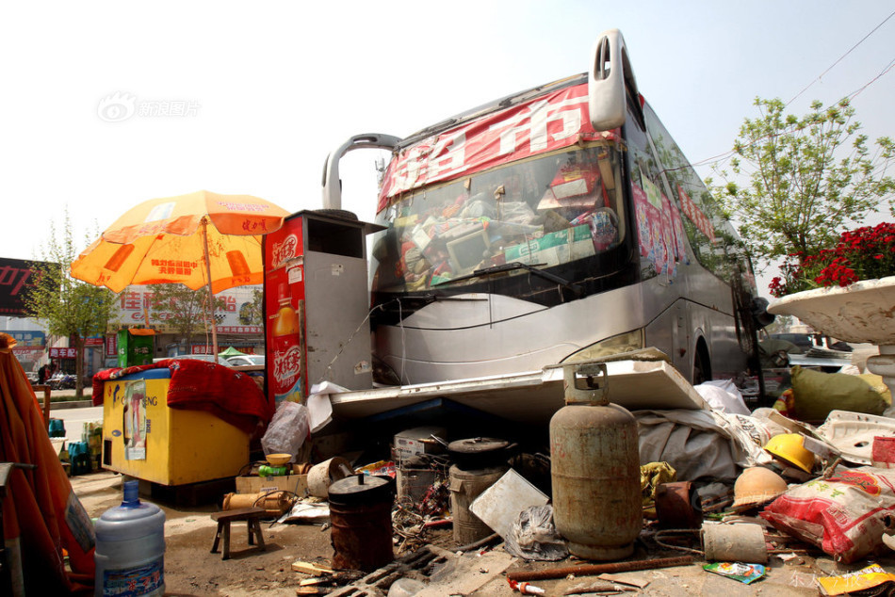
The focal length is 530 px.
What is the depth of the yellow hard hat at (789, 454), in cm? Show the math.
Endpoints: (766, 442), (813, 467)
True size ~ 38.2 cm
Size in the image = sqrt((813 - 766)**2 + (467 - 442)**2) = 53 px
Depth = focal length * true size / size in the image = 530 * 38.2 / 53 = 382.0 cm
